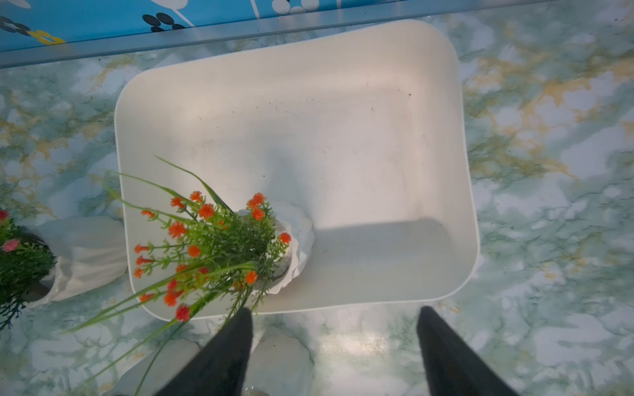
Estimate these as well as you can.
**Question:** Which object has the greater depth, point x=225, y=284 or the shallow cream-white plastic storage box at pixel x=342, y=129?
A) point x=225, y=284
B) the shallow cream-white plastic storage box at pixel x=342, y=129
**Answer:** B

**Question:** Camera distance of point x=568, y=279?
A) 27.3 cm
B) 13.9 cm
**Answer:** A

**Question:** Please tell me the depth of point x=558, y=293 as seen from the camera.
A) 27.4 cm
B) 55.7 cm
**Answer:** A

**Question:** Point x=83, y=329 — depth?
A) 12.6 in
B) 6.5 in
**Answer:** A

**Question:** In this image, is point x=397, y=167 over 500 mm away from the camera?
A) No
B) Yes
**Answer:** A

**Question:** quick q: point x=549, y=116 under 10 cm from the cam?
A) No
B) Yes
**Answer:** A

